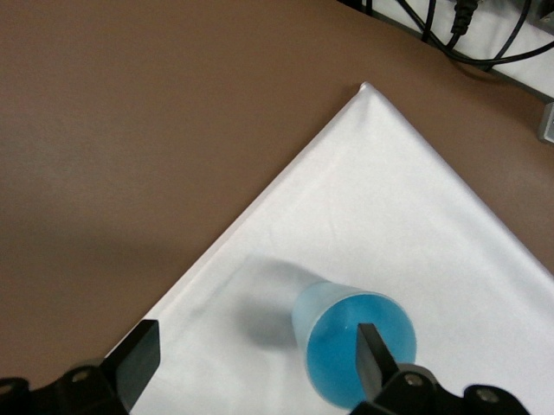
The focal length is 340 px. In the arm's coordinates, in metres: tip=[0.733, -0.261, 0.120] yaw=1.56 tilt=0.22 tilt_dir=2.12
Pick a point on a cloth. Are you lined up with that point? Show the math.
Cloth: at (368, 211)
Going straight down, the gripper lands at: (240, 289)
Offset right in the image ≈ 0.116 m
Offset up in the image ≈ 0.065 m
Image right, in the arm's axes = (cos(yaw), sin(yaw)) = (cos(1.56), sin(1.56)) = (0.011, 1.000)
Image up, in the arm's axes = (-sin(yaw), cos(yaw)) = (-1.000, 0.011)
Move = offset right * image right + offset up * image up = 0.116 * (0.011, 1.000) + 0.065 * (-1.000, 0.011) = (-0.064, 0.117) m
Target = tip + move = (0.733, -0.261) + (-0.064, 0.117) = (0.669, -0.144) m
Distance to move = sqrt((-0.064)^2 + 0.117^2) = 0.133 m
Lined up (within 0.02 m)? 0.133 >= 0.02, so no
